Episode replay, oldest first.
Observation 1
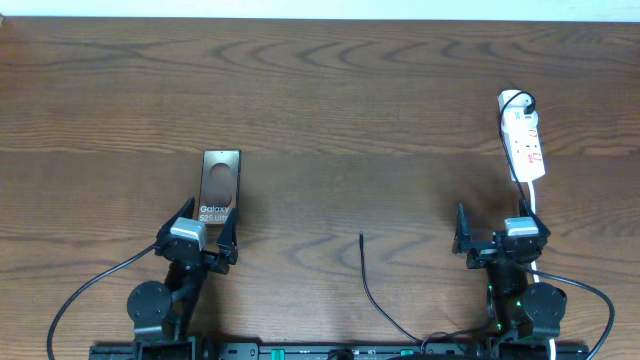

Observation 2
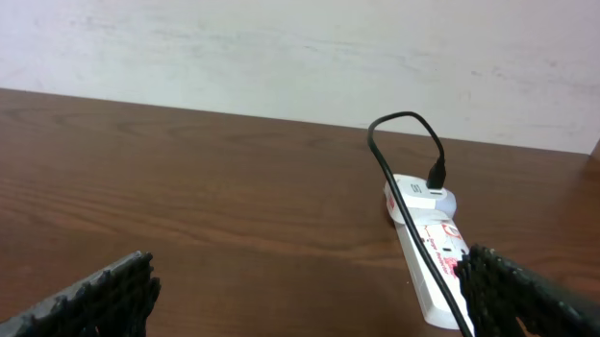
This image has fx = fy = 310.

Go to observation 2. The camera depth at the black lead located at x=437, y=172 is 34.7 centimetres.
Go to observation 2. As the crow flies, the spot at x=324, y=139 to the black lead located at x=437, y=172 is 23.7 centimetres.
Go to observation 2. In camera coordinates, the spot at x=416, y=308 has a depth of 28.2 centimetres.
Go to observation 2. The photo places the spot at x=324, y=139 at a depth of 55.0 centimetres.
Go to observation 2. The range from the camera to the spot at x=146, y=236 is 32.2 centimetres.
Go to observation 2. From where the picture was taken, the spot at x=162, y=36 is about 54.6 centimetres away.
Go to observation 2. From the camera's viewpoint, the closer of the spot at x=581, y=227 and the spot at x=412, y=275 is the spot at x=412, y=275.
